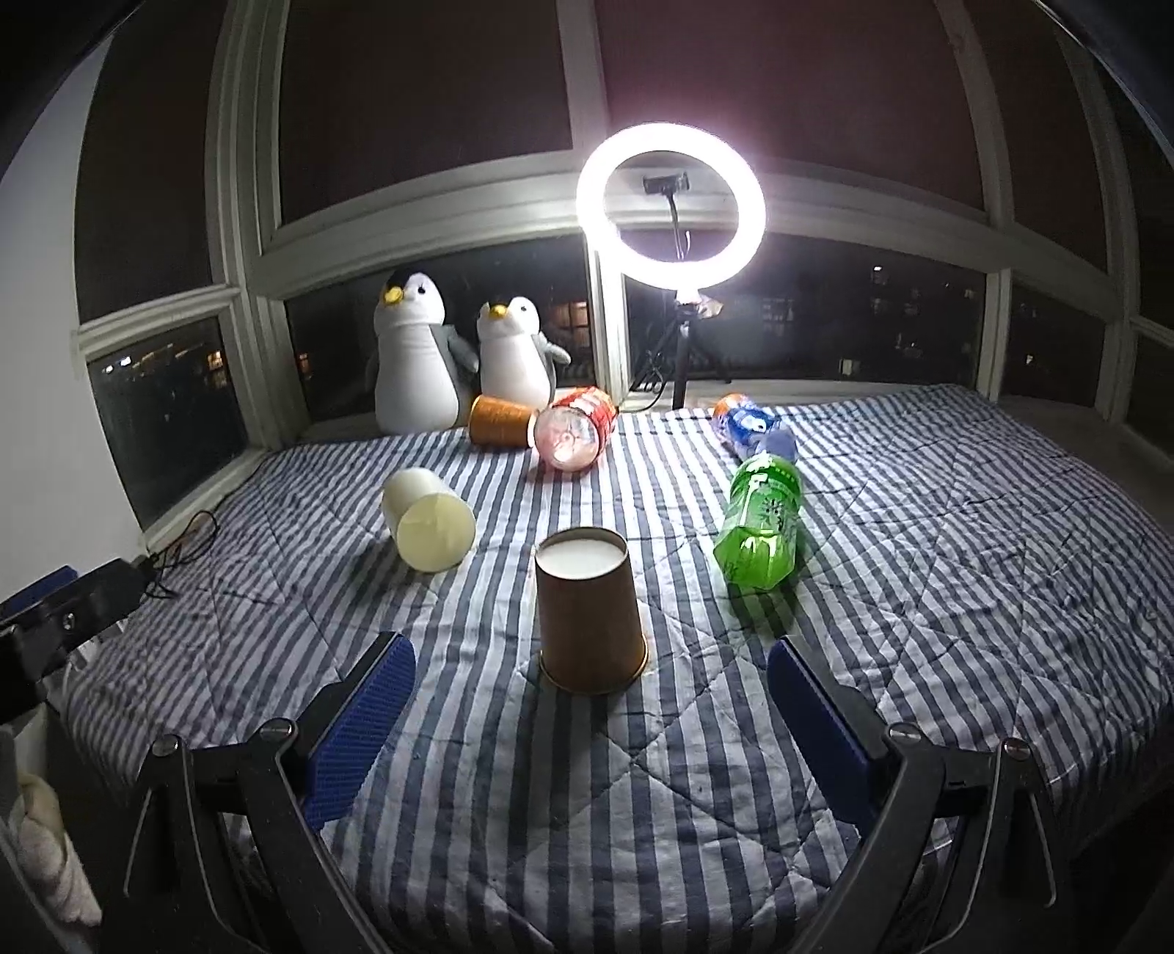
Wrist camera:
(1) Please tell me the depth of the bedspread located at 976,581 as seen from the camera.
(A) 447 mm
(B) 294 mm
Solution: (B)
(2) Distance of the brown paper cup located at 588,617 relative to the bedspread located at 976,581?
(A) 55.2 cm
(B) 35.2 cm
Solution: (B)
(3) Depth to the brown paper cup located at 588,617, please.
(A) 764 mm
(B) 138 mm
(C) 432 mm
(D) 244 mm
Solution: (D)
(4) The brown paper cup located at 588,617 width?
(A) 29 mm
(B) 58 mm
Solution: (B)
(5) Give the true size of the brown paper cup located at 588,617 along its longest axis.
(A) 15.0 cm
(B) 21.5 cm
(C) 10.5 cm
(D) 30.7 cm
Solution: (C)
